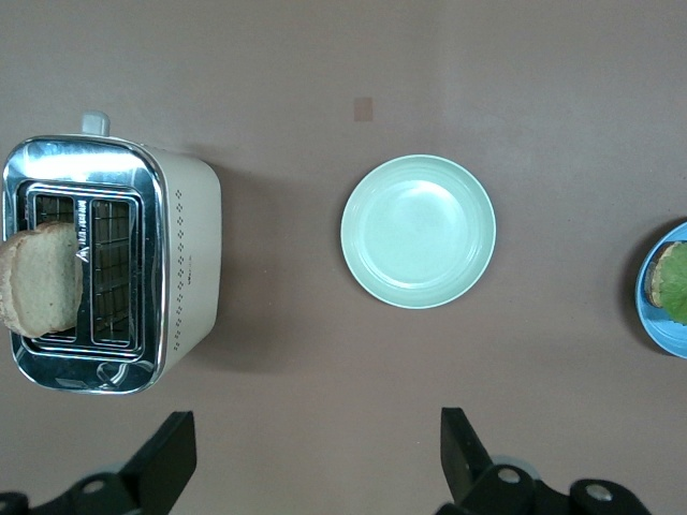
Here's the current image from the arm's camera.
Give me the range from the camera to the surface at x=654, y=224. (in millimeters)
551
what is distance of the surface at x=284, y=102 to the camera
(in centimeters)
53.4
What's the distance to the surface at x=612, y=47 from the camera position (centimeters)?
51.9
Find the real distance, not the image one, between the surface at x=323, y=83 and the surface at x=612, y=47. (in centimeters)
36.6
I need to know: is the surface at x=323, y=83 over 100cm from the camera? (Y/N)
N
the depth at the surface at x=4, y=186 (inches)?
14.9
